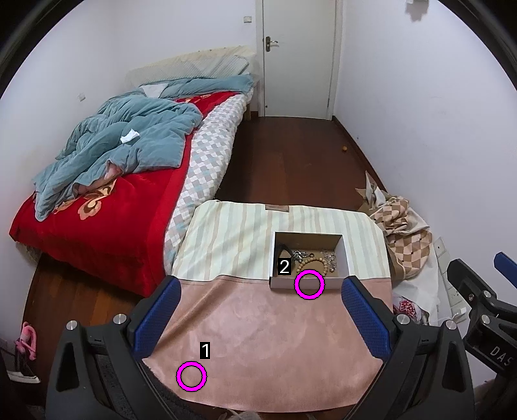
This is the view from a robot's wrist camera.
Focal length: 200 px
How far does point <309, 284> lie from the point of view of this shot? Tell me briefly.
Looks like 418 mm.
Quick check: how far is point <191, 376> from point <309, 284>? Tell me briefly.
Around 339 mm, point to point.
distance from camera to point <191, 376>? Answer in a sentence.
It's about 308 mm away.
